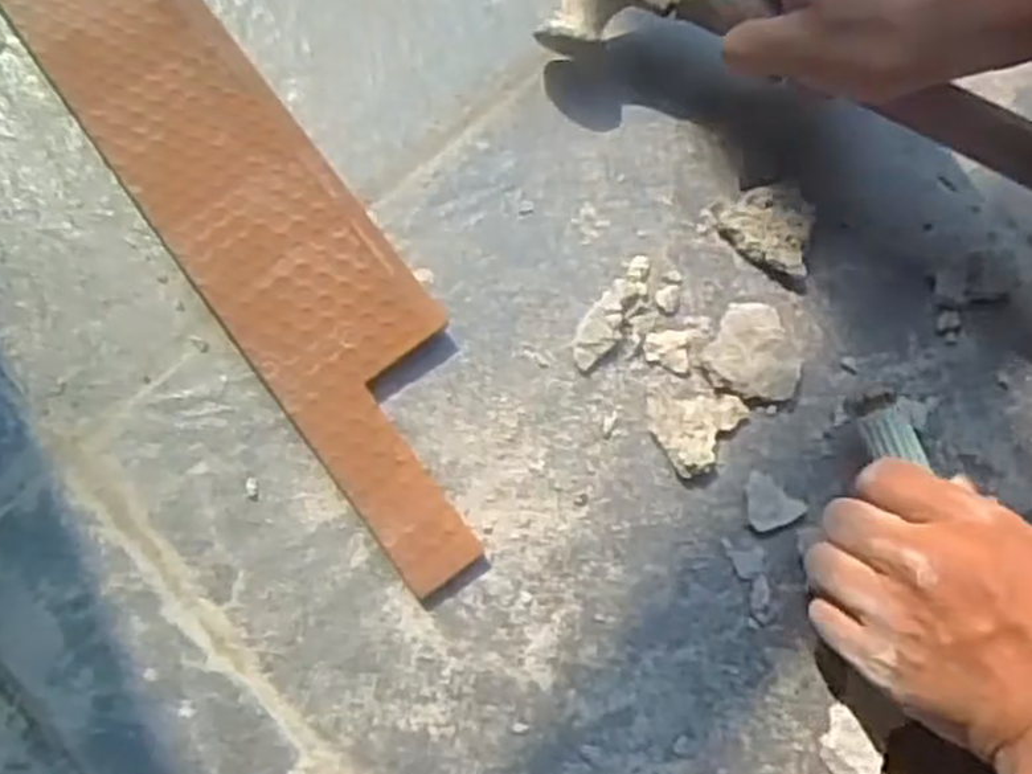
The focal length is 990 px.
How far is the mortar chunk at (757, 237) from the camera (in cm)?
47.6
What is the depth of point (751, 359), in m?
0.46
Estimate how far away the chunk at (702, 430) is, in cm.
45.1
